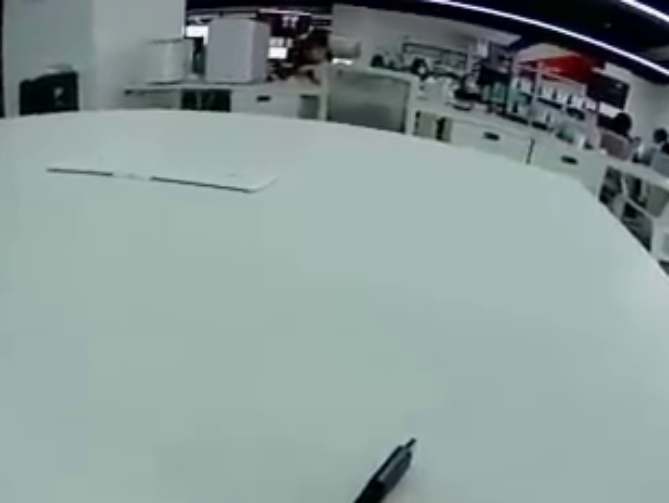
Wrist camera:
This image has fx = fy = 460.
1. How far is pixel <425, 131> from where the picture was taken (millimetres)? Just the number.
2309
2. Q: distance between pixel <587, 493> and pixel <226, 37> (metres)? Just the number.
2.680
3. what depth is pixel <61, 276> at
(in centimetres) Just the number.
25.2
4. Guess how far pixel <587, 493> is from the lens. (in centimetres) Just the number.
14.3
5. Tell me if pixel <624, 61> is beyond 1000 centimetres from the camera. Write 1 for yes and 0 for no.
0
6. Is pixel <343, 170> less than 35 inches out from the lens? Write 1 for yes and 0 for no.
1
